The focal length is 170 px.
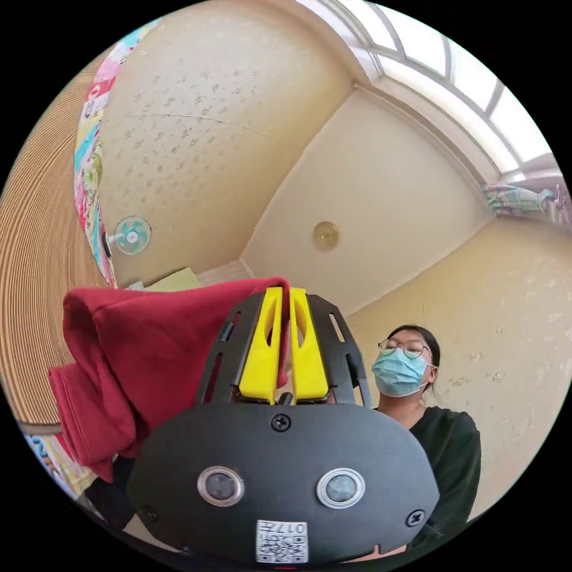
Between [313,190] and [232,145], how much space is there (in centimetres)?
136.1

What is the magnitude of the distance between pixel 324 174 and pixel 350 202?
1.919ft

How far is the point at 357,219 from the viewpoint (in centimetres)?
214.3

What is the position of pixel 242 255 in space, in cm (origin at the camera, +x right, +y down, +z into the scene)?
(-114.0, -91.3, 401.6)

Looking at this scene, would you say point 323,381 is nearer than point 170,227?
Yes

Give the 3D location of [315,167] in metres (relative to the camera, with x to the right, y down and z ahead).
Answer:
(0.406, -1.880, 2.114)

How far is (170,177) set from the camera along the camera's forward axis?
4.318 ft

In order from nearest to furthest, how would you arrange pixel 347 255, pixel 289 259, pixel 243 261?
pixel 347 255, pixel 289 259, pixel 243 261

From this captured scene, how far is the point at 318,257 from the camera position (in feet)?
9.129

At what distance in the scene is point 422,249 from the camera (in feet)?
5.845

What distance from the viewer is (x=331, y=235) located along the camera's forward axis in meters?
2.468

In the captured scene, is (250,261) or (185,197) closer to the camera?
(185,197)

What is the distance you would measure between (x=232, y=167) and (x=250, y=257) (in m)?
2.265

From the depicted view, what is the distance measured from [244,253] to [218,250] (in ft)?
2.671

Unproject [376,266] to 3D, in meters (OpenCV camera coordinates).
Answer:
(1.304, -0.385, 2.266)

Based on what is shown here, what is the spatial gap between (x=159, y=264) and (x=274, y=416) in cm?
313.4

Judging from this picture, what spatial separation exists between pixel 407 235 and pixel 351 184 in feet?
3.406

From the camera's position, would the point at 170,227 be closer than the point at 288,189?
Yes

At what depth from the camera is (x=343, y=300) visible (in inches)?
111.89

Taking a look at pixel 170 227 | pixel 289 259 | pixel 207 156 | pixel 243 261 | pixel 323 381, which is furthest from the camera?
pixel 243 261

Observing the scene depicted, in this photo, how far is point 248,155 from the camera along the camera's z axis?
1.722m

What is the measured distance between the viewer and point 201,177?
5.280 ft

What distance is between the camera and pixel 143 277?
7.083ft
